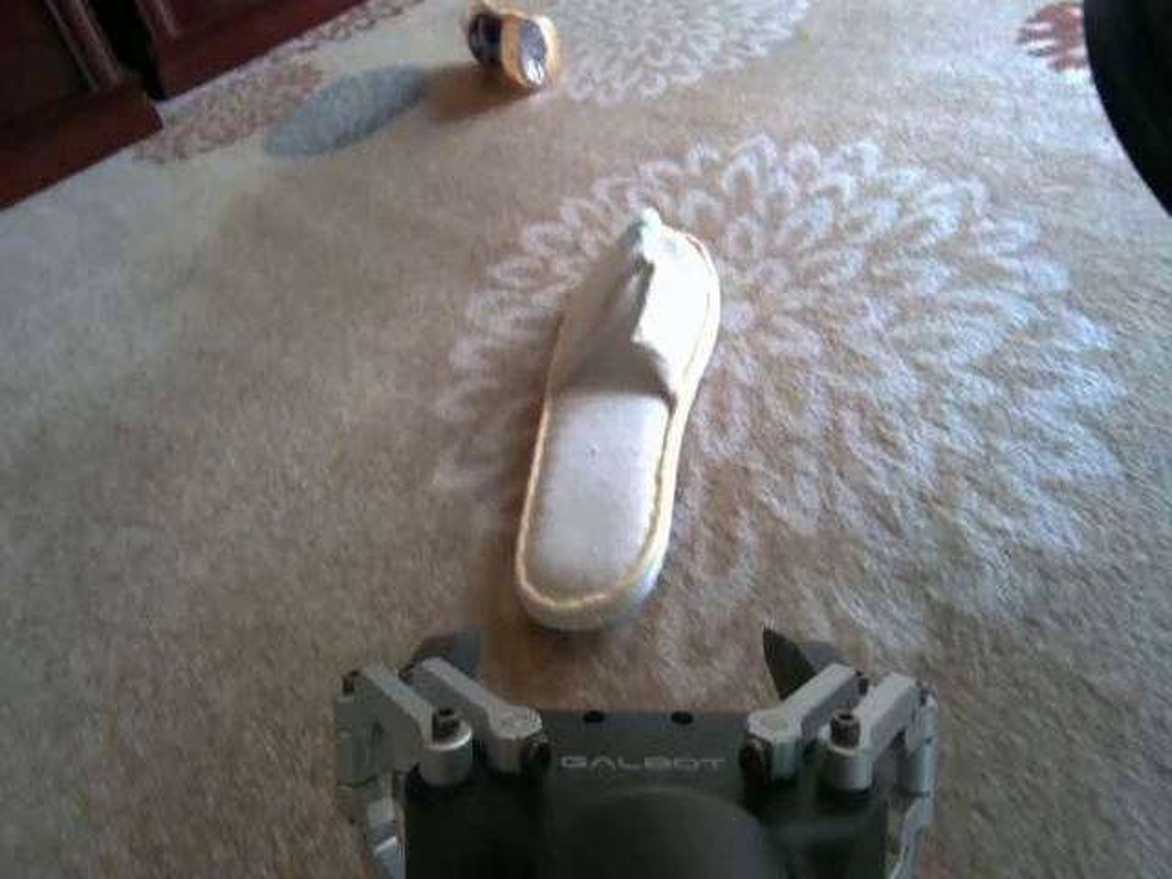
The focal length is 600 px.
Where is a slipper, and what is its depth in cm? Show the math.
Pixel: (614, 451)
Edge pixels: (566, 629), (662, 224)
Apparent size = √((662 − 566)² + (629 − 224)²) = 416 px
Physical size ≈ 24.0 cm
Depth = focal length × physical size ÷ apparent size = 600 × 24.0 ÷ 416 = 34.6 cm
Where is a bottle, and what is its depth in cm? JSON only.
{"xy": [511, 43], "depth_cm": 72.7}
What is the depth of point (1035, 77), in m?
0.540
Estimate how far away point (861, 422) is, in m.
0.340
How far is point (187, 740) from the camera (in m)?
0.297
